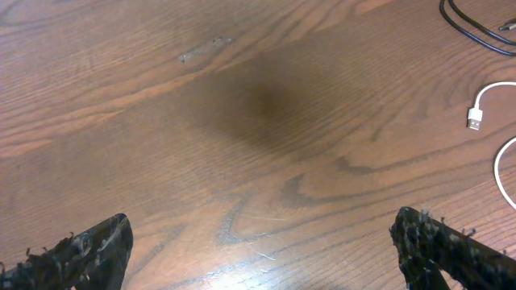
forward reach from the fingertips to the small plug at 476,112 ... 25 cm.
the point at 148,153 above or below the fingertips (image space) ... Above.
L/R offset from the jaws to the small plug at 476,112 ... 28 cm to the right.
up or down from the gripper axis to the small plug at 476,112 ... Down.
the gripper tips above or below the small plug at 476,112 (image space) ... Below.
